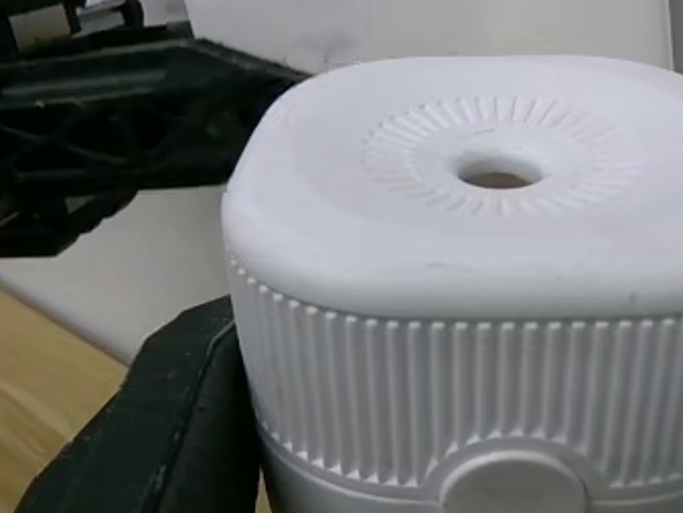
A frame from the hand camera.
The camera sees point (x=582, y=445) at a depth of 67 mm.
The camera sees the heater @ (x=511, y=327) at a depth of 62 mm.
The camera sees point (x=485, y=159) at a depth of 85 mm.
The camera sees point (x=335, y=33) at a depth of 143 mm.
